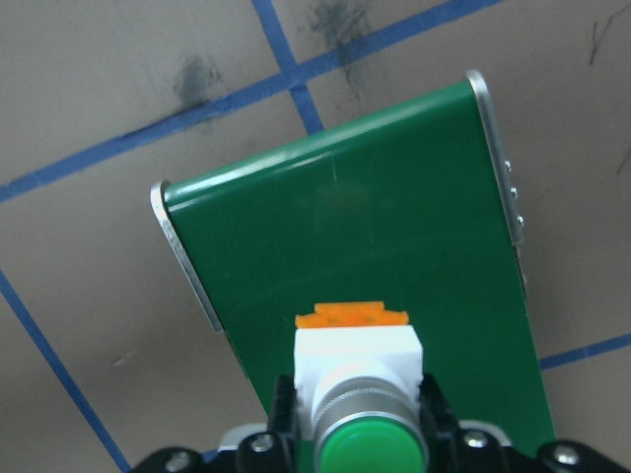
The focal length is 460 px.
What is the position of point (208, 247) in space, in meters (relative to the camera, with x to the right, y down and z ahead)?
(-0.055, 0.007, 0.224)

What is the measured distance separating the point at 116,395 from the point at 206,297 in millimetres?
174

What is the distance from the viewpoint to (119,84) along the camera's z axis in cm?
26.8

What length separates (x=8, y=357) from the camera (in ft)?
1.103

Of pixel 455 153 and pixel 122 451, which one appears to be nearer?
pixel 455 153

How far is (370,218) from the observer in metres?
0.219

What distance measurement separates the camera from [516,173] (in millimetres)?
278

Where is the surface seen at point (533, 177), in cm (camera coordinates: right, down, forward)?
(13.0, -3.4, 27.8)

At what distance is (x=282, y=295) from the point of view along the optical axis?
233mm

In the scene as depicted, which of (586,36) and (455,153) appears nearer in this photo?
(455,153)

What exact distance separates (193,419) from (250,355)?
14.4 cm

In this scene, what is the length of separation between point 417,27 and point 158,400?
1.026ft

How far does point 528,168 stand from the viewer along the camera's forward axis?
10.88 inches

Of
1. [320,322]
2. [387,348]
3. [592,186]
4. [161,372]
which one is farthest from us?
[161,372]

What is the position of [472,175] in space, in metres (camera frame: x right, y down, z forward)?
(0.069, -0.027, 0.209)

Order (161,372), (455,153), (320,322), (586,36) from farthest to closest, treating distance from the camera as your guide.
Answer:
(161,372) > (586,36) > (455,153) > (320,322)

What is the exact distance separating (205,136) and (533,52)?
0.641 ft

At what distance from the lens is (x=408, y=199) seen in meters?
0.215

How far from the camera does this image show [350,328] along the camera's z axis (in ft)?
0.502

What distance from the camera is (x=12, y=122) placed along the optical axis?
278mm

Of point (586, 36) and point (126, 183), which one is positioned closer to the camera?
point (586, 36)

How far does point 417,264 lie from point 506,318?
0.056 metres

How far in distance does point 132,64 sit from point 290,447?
0.772 feet
